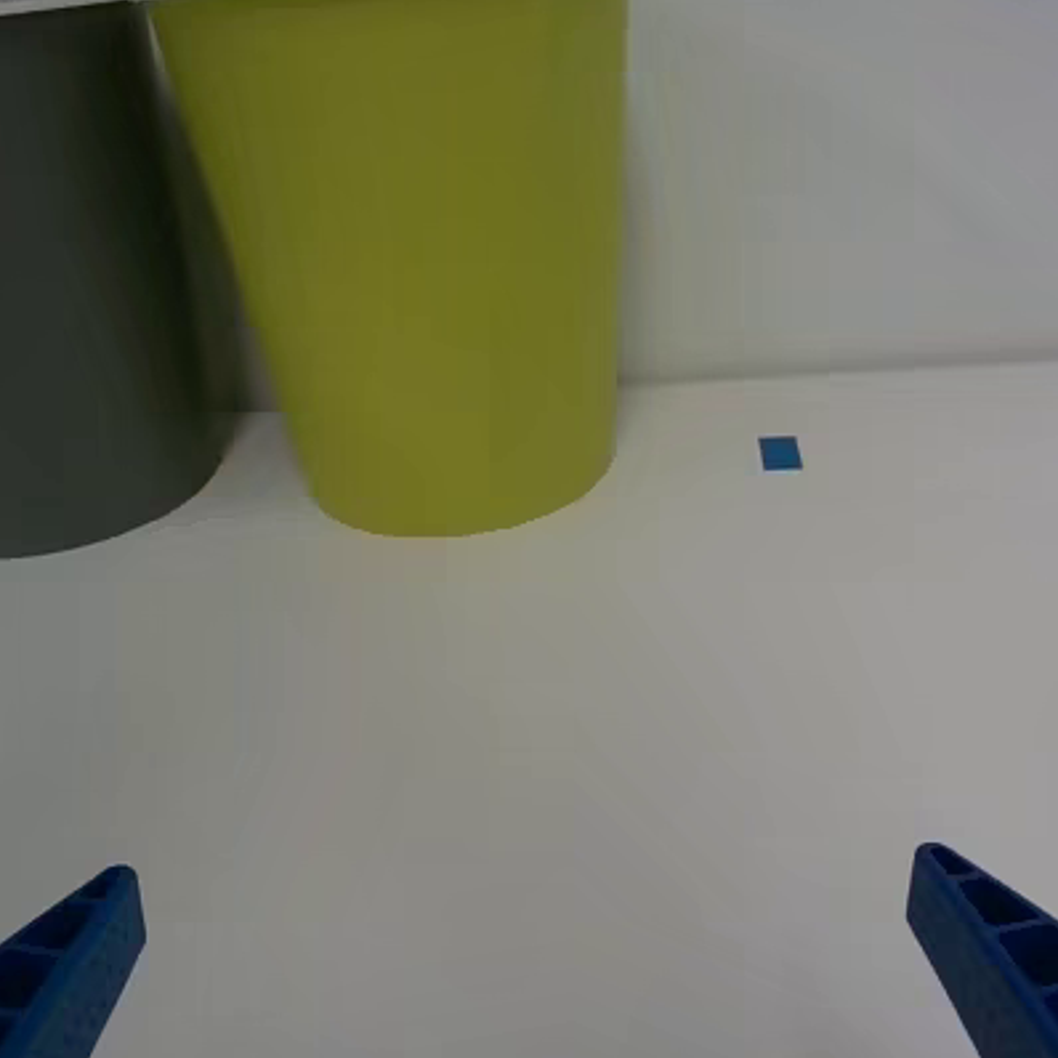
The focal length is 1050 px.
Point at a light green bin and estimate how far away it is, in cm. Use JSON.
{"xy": [413, 237], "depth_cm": 40.8}
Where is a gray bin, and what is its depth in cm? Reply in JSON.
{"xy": [25, 267], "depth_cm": 45.6}
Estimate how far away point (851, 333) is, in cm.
58.4
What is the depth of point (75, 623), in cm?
47.0
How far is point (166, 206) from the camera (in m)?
0.513
